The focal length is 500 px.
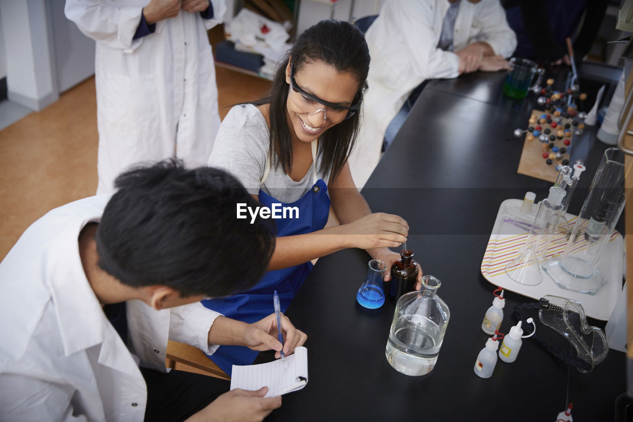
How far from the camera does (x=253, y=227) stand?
0.95 meters

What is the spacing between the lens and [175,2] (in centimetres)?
214

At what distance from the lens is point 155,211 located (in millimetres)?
868

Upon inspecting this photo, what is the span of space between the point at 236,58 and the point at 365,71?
2972 millimetres

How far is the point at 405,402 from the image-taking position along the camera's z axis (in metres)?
1.12

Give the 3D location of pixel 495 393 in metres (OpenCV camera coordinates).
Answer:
(0.42, 0.43, 1.17)

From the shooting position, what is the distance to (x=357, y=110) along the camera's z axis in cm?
155

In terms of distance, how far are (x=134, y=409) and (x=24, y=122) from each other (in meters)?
3.01

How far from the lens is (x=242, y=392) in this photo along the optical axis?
1077mm

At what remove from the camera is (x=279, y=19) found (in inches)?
173

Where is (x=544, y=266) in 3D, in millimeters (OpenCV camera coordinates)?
(720, 176, 1573)

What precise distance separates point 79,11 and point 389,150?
4.60 ft

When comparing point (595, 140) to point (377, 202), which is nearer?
point (377, 202)

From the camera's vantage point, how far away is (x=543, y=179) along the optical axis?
2.11 metres

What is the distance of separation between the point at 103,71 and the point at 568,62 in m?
2.98

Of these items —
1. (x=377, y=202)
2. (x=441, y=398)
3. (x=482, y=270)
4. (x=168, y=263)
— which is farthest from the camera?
(x=377, y=202)

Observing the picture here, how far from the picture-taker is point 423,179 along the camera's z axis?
1956 millimetres

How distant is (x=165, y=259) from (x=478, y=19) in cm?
303

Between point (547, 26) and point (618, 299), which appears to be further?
point (547, 26)

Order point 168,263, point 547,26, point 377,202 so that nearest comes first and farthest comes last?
point 168,263
point 377,202
point 547,26

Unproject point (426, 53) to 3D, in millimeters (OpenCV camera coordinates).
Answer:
(640, -918, 2902)

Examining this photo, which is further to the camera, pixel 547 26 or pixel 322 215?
pixel 547 26

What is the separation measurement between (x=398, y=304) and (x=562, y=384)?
0.44 m
